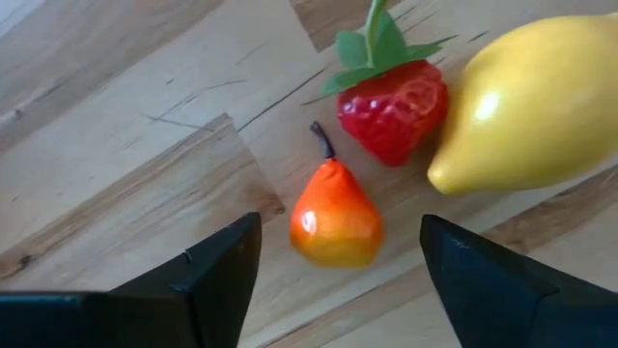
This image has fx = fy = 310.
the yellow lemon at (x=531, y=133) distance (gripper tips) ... 6.3 centimetres
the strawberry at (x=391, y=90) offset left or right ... 1.1 centimetres to the right
